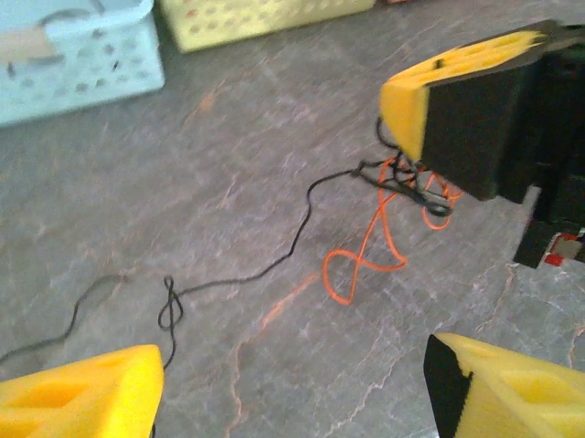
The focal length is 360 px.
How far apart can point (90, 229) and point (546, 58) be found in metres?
0.27

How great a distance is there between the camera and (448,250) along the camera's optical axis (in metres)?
0.28

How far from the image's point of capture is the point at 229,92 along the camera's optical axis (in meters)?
0.30

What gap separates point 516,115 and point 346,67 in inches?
8.76

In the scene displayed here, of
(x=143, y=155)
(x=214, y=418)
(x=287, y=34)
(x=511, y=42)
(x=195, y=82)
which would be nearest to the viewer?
(x=511, y=42)

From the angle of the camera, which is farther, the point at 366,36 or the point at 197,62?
the point at 366,36

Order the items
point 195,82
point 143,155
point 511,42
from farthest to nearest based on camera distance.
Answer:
point 195,82 → point 143,155 → point 511,42

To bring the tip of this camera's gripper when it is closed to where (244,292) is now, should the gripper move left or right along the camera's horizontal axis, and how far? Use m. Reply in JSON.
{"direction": "left", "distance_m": 0.032}

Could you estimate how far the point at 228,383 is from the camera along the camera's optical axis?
9.16 inches

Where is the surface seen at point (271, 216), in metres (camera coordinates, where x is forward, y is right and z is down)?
(0.272, -0.013, -0.002)

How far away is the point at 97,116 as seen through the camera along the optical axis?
0.28 m

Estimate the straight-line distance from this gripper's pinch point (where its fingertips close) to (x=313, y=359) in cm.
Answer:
16.2

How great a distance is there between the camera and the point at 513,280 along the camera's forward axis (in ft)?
0.90

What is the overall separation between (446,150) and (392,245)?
13.4cm

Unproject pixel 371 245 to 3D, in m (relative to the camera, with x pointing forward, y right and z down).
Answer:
(0.273, 0.063, 0.019)

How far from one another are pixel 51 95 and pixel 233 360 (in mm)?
228

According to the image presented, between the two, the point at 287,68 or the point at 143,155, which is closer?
the point at 143,155

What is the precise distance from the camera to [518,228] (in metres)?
0.29

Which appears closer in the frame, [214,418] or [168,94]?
[214,418]

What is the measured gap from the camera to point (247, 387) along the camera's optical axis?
23.3cm

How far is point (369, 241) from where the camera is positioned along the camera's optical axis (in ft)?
0.90

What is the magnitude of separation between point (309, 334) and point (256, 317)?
1.51 inches

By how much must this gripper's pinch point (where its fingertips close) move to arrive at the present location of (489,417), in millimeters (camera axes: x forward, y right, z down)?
(-29, 35, 1)

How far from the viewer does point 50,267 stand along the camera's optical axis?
24.4 cm

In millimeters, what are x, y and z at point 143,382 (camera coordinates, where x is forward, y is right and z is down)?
(84, -34, 39)

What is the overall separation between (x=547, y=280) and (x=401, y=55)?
0.759 ft

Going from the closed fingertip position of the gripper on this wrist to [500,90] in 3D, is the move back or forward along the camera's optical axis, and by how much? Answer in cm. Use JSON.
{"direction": "forward", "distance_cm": 3.1}
